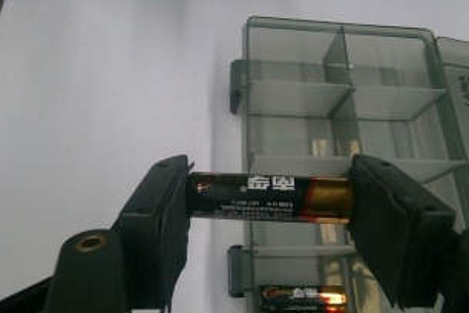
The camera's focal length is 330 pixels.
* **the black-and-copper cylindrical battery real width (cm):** 1.1
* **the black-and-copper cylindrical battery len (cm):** 4.2
